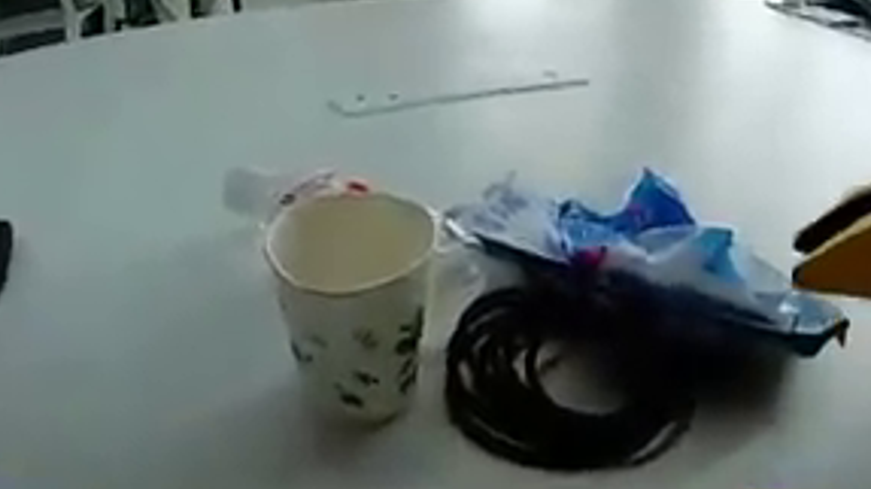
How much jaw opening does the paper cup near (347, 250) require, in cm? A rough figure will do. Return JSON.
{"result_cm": 5}
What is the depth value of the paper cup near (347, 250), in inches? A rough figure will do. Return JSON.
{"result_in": 11}
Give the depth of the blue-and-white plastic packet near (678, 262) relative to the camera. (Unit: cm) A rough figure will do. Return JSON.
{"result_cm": 26}
